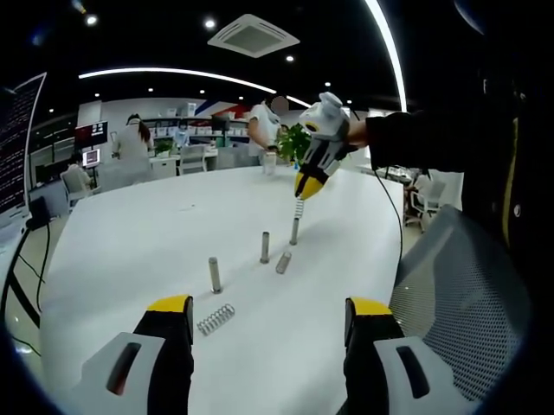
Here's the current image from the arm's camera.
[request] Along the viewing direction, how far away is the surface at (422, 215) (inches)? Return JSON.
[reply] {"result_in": 104.8}
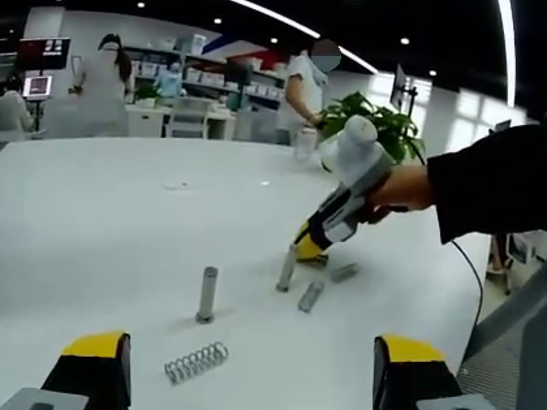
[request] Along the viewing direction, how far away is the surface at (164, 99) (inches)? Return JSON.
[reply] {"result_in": 130.5}
